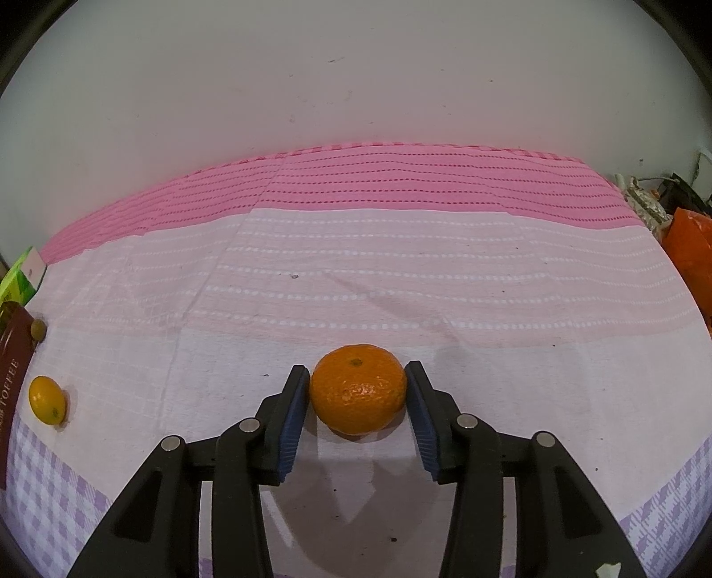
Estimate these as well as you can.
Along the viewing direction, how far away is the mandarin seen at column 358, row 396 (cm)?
The depth is 9.4 centimeters.
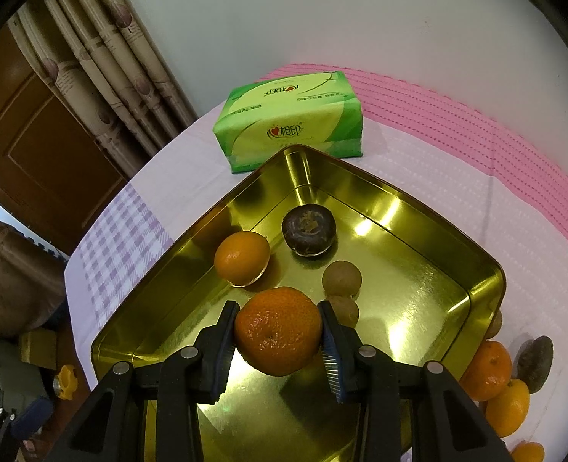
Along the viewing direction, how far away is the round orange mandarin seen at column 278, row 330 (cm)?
The depth is 9.0 centimeters.
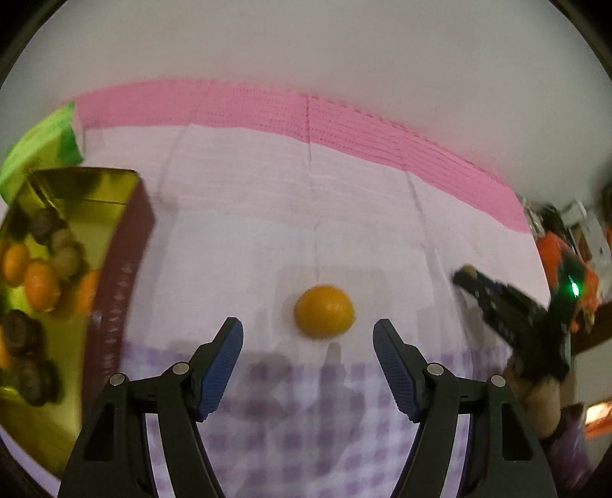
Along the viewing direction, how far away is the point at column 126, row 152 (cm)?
The depth is 19.3 centimeters.
